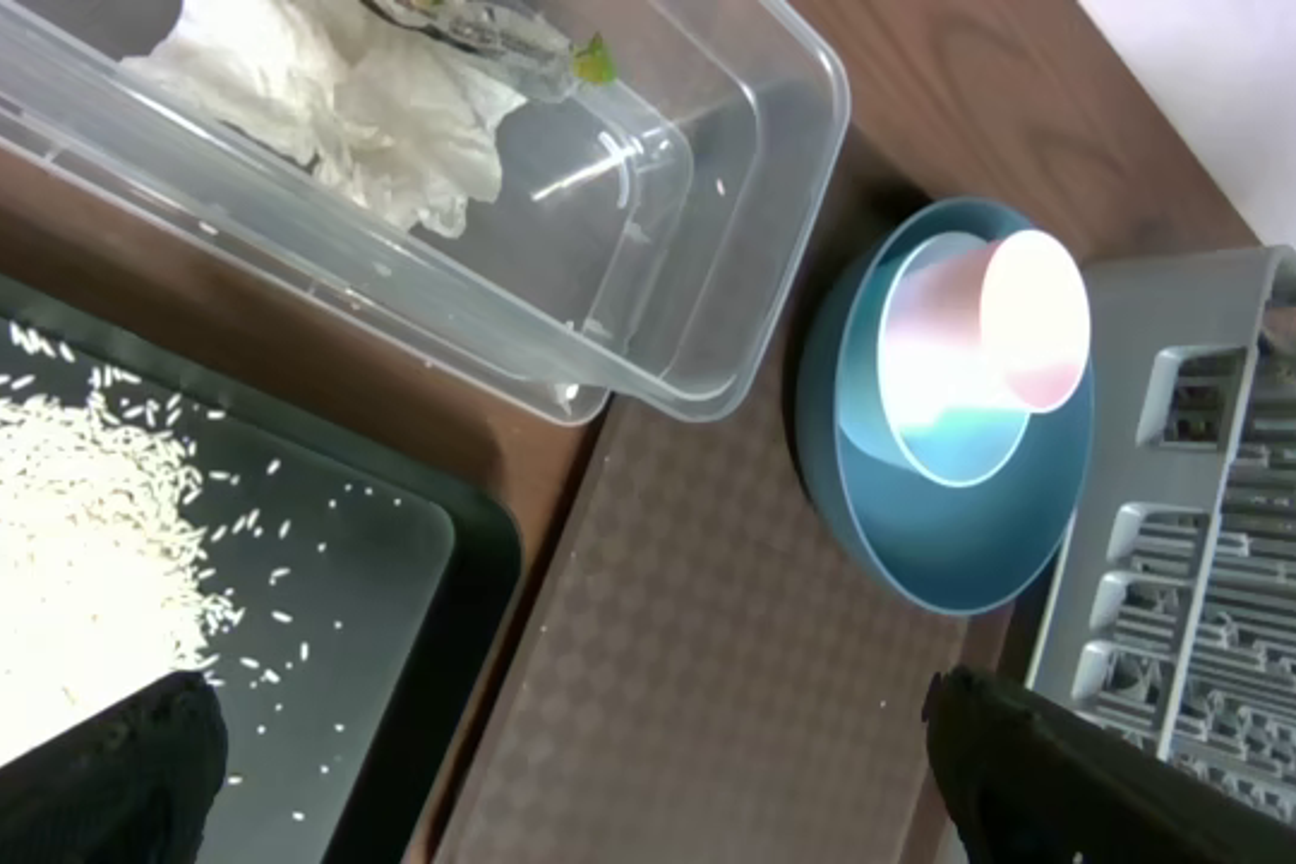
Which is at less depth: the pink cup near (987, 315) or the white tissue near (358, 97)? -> The white tissue
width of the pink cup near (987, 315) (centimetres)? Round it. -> 9 centimetres
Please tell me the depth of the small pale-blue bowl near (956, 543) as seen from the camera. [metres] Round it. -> 0.41 metres
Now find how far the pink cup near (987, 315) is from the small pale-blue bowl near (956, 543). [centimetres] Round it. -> 15 centimetres
